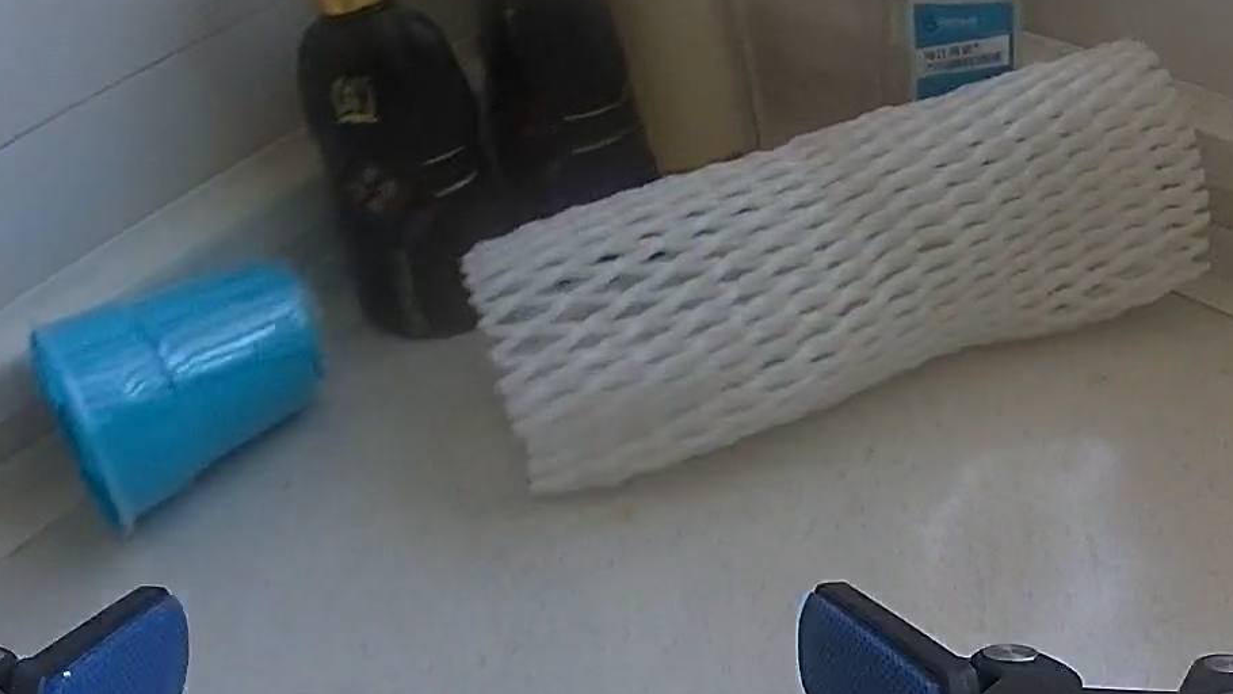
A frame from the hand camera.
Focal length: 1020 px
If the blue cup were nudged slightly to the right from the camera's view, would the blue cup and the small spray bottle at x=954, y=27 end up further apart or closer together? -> closer together
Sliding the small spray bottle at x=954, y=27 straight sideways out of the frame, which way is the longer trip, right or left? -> left
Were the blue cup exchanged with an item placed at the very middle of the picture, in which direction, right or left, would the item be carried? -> left
